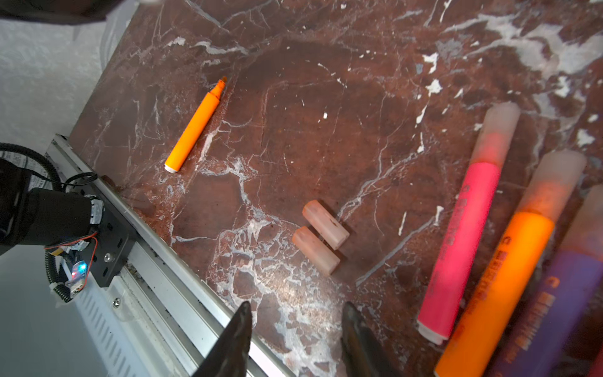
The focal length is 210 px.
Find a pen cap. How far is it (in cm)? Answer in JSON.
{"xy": [491, 150], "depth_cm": 12.3}
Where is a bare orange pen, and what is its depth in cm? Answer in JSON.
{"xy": [210, 102], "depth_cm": 24.8}
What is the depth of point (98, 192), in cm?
31.7
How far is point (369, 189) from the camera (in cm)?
15.9
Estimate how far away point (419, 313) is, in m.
0.123
